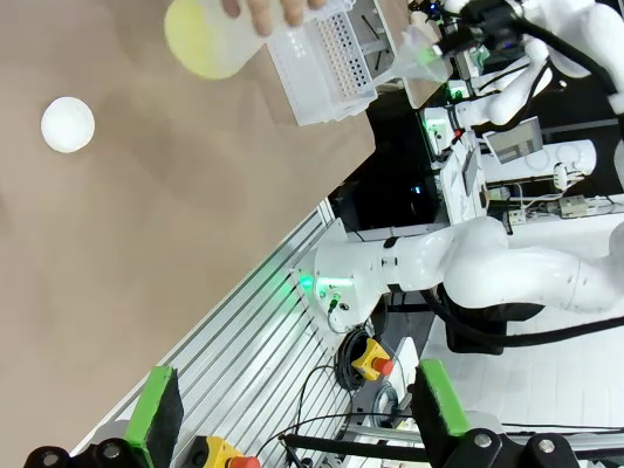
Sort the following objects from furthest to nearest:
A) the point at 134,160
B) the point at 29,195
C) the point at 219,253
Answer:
the point at 219,253, the point at 134,160, the point at 29,195

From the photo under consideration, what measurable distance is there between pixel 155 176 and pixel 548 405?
3.04 m

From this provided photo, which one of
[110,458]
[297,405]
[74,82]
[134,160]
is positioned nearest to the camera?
[110,458]

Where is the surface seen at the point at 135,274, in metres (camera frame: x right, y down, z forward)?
(-0.176, 0.039, 0.397)

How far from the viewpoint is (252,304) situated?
742 millimetres

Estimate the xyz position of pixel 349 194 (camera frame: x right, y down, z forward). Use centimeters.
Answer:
(23.8, -25.0, 268.8)

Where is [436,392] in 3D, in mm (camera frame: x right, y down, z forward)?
(38, 48, 119)

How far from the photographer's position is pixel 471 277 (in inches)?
26.65

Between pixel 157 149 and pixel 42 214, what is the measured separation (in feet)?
0.51

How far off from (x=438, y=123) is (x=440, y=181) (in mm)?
273

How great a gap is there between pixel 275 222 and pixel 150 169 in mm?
218

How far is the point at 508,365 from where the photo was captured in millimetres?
2999

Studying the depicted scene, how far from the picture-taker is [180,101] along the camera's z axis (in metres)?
0.48

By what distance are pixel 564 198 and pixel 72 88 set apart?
542.2 centimetres

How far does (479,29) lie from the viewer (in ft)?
1.84

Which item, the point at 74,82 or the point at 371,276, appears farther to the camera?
the point at 371,276

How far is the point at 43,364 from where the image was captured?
299 millimetres

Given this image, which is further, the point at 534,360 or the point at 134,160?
the point at 534,360

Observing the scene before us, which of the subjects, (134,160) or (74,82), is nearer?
(74,82)

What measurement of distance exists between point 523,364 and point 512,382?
195mm

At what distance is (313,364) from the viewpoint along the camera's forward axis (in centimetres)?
87.6

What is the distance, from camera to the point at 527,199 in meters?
4.57

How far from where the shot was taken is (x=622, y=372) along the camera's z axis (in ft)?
7.83
